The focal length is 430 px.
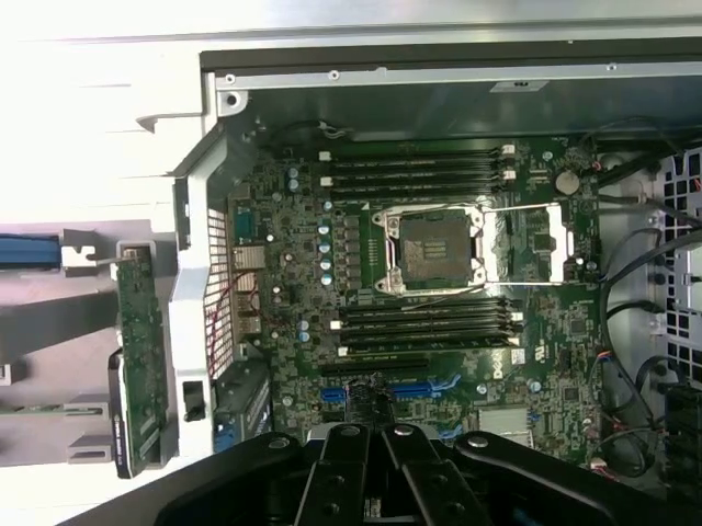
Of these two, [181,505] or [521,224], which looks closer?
[181,505]

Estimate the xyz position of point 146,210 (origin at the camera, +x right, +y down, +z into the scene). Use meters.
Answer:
(-0.176, -0.049, 0.372)

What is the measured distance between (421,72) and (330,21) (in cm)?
20.3

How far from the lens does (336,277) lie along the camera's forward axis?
0.358m

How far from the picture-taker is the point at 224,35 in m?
0.368

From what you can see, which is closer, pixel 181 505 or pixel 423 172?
pixel 181 505

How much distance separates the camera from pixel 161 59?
0.203m

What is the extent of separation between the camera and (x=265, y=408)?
33.0cm

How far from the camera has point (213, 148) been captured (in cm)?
21.9

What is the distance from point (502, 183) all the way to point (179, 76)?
0.846 feet

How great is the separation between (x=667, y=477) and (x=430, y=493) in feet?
1.199

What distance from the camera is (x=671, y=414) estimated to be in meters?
0.323

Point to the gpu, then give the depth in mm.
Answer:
(140, 356), 313 mm

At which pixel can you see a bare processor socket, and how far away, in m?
[437, 250], 0.358 m

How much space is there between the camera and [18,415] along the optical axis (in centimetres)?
36.7

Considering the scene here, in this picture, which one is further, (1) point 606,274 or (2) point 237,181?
(1) point 606,274

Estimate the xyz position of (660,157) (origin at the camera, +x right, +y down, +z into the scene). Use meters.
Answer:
(0.266, -0.095, 0.366)

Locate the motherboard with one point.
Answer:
(285,252)

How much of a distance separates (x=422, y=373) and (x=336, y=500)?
29.6 cm

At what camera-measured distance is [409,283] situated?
360 millimetres
